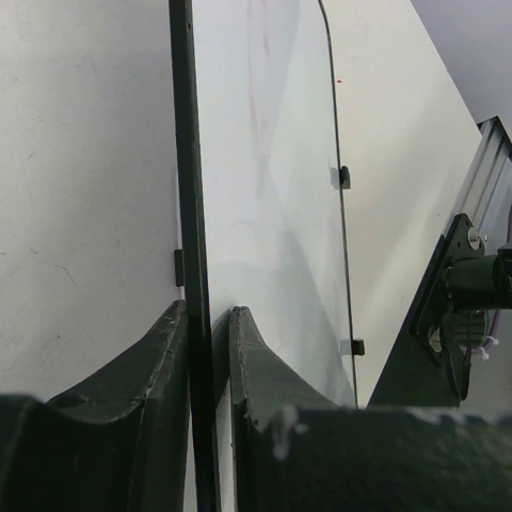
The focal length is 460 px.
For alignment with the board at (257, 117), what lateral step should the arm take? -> Right 17 mm.
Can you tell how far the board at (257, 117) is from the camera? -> 188 mm.
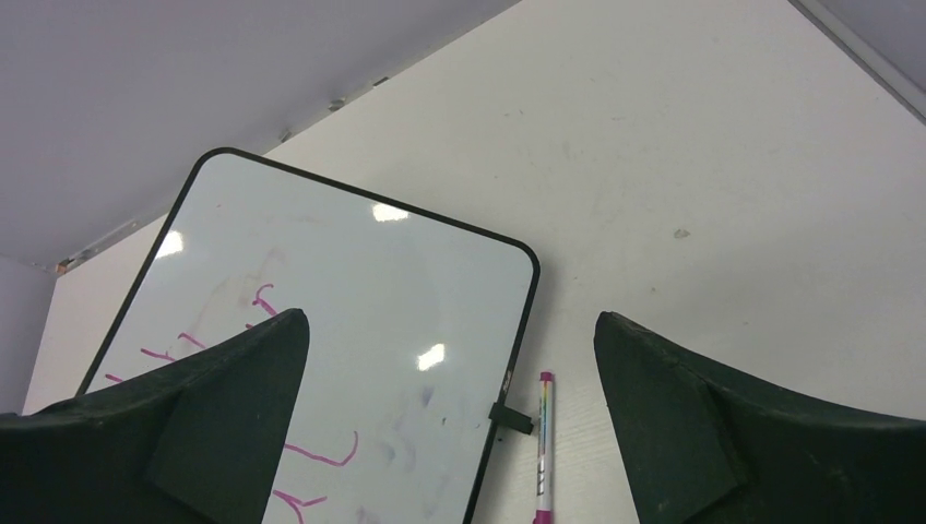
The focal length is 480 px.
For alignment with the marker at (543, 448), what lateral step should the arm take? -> Right 67 mm.
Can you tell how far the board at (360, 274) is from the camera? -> 375 mm.
